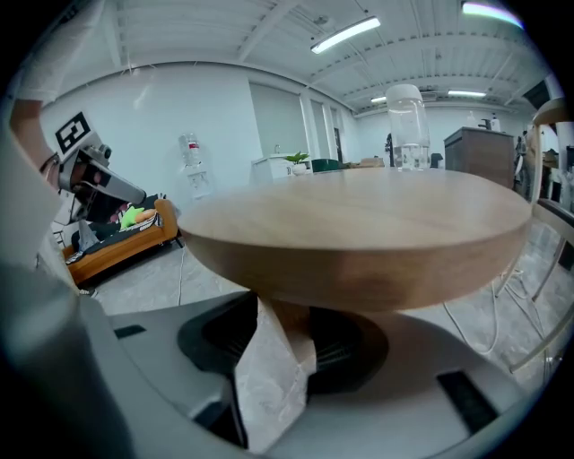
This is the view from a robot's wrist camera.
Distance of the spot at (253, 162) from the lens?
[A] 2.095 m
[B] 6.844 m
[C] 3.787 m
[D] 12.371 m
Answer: A
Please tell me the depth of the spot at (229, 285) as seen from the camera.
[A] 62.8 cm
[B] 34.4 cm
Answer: A
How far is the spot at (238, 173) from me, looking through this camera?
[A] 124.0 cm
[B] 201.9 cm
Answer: B
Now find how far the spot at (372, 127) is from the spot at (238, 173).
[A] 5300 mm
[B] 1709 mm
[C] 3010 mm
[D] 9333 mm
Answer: A
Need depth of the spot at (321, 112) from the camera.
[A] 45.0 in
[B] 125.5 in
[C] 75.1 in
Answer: B
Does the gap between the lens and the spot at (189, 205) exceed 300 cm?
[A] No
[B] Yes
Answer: A
